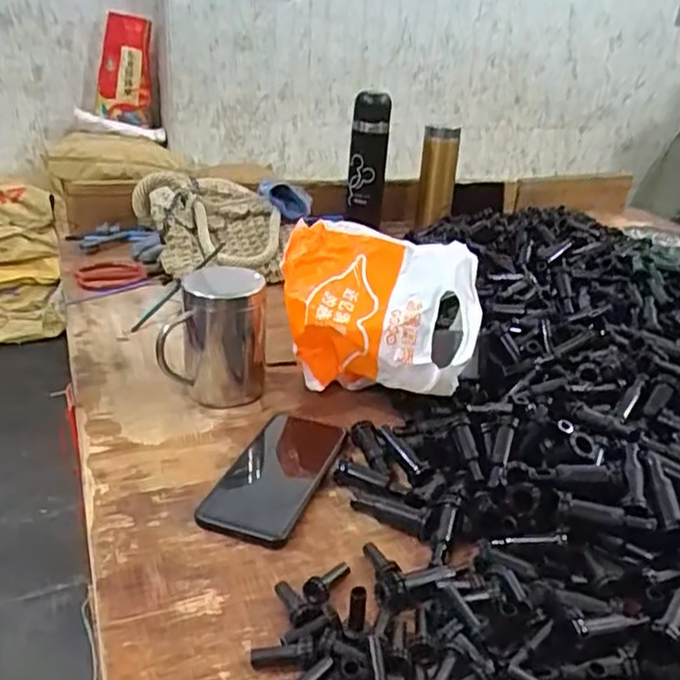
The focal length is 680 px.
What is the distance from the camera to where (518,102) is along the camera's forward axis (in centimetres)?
274.5

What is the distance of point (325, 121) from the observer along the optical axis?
270.8cm

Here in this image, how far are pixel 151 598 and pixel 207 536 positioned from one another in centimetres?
6.5

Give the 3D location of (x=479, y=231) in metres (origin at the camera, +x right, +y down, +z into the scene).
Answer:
(0.218, -0.169, 1.054)

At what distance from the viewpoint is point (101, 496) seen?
20.80 inches

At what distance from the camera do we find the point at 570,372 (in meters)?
0.647

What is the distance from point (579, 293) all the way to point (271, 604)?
1.810ft

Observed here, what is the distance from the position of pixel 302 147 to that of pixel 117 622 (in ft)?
7.810

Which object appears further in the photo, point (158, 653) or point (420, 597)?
point (420, 597)

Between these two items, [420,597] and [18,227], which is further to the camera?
[18,227]

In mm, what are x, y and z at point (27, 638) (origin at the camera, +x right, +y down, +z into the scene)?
(-577, 552, 1249)

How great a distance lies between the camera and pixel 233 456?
1.916 feet

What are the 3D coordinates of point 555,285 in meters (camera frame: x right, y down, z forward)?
(0.261, -0.066, 0.816)

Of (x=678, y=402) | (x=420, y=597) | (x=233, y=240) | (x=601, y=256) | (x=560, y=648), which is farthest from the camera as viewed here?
(x=233, y=240)

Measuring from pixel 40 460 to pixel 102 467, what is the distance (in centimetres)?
119.1

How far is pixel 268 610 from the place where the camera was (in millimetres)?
441

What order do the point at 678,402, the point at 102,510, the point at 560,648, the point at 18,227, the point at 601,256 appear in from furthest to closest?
the point at 18,227 > the point at 601,256 > the point at 678,402 > the point at 102,510 > the point at 560,648

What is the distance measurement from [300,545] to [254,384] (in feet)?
0.790

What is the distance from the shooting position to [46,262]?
6.761 ft

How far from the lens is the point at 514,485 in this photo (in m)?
0.510

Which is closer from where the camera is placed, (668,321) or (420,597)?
(420,597)

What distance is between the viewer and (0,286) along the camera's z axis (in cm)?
204.0

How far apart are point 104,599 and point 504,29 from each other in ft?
8.687
